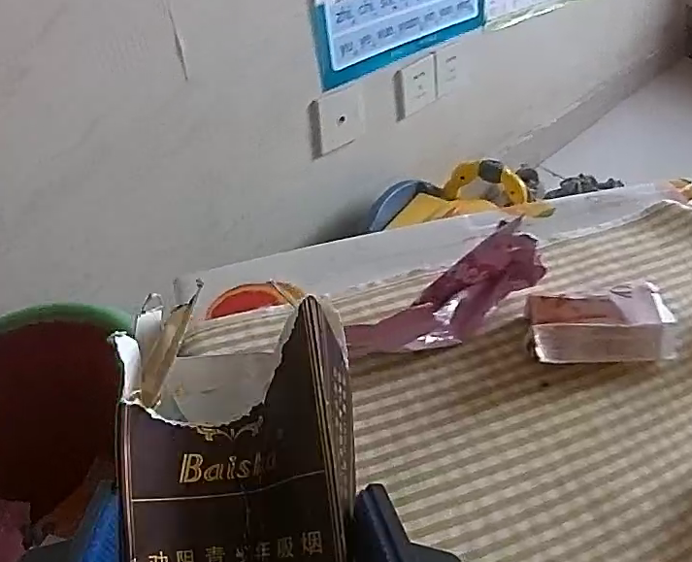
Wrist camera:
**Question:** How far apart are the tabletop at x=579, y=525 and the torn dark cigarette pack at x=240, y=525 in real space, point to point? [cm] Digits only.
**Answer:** 24.2

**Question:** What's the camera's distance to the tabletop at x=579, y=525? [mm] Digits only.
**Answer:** 283

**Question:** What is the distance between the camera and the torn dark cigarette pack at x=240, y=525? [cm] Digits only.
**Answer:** 10.9

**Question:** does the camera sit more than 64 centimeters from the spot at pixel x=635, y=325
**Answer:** no

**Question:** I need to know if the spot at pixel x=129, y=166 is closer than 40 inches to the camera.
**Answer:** yes

